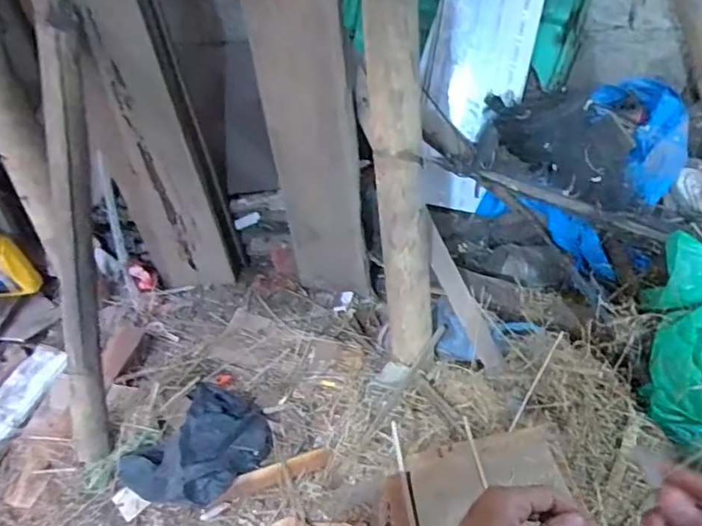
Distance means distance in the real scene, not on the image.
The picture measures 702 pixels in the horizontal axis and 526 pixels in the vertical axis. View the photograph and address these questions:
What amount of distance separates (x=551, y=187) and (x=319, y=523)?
73.7 cm

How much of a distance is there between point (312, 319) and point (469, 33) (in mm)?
718

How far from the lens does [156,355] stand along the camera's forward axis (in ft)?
3.951

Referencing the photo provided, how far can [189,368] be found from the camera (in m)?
1.162

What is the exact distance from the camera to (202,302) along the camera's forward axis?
135.2 cm

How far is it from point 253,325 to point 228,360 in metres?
0.099

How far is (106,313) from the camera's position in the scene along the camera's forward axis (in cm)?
133.7

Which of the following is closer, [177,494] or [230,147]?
[177,494]

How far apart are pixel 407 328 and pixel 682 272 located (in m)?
0.496

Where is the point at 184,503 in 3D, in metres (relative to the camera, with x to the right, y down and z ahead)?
(-0.286, 0.426, 0.964)

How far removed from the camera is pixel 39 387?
3.811ft

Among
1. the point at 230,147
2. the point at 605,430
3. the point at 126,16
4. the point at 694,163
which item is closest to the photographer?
the point at 605,430

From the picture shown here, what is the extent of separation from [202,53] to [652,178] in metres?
1.052

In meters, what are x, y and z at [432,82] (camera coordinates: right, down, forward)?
(0.193, -0.398, 1.281)

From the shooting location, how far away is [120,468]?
1.023 m

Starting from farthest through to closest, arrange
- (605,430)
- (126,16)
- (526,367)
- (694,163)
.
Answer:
1. (694,163)
2. (126,16)
3. (526,367)
4. (605,430)

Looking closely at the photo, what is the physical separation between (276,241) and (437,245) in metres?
0.437

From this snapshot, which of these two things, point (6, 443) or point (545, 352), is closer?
point (545, 352)

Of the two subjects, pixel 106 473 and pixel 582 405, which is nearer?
pixel 582 405

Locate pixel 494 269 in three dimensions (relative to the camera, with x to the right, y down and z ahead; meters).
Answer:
(0.343, 0.022, 1.270)

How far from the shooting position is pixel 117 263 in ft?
4.700

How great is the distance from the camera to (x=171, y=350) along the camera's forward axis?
1204mm

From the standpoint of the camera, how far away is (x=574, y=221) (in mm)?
1096
